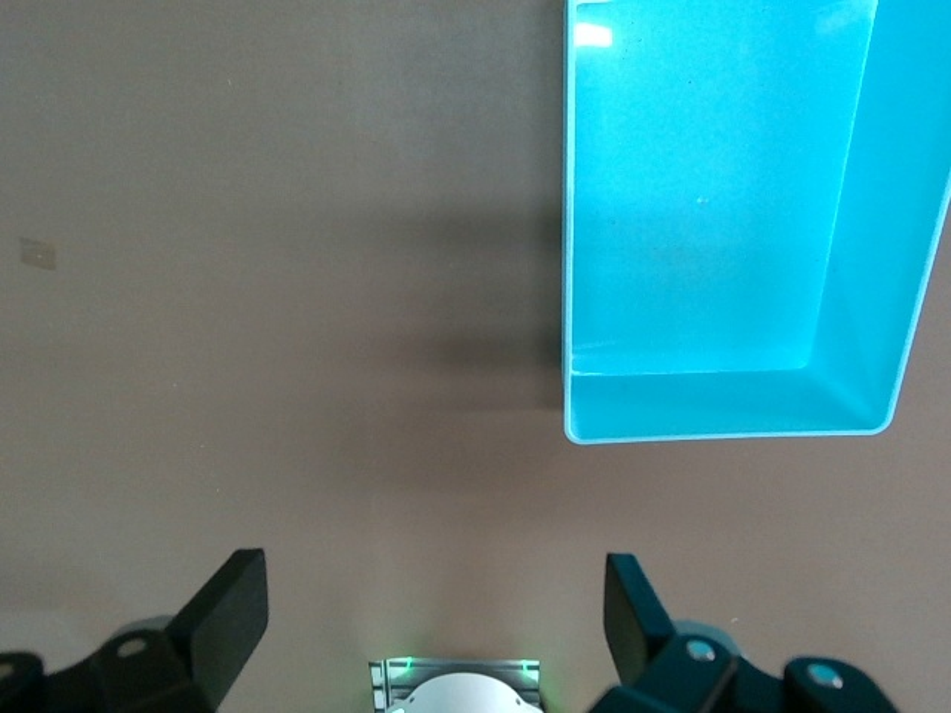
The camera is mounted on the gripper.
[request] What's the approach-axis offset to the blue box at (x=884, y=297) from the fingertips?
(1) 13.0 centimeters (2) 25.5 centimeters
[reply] 2
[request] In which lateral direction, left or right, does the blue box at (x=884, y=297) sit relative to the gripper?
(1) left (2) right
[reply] 2
